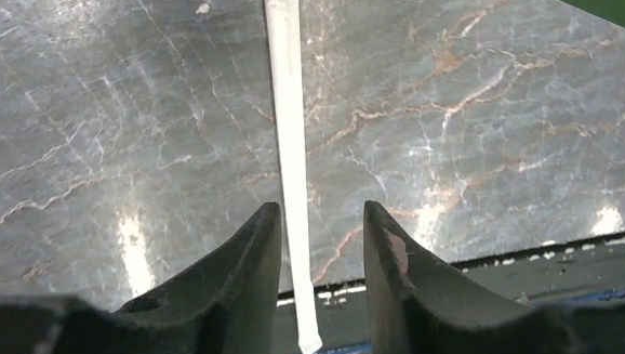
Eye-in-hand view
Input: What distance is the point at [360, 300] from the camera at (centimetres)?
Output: 29.1 cm
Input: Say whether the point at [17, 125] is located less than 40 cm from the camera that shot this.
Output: Yes
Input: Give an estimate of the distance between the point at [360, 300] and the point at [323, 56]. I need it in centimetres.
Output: 16.3 cm
